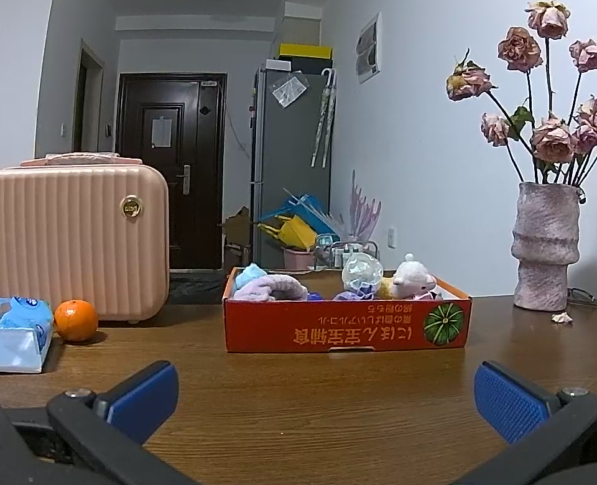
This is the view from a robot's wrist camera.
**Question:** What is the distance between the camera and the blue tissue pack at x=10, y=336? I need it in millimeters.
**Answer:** The depth is 446 mm.

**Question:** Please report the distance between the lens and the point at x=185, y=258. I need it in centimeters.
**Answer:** The depth is 498.4 cm.

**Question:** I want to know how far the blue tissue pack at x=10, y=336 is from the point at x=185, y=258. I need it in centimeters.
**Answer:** Approximately 462.9 cm.

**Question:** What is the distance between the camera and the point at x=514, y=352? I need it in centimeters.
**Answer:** Looks like 57.5 cm.

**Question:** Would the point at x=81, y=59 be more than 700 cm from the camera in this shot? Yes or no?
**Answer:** no

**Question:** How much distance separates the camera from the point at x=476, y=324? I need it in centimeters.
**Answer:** It's roughly 71.3 cm from the lens.

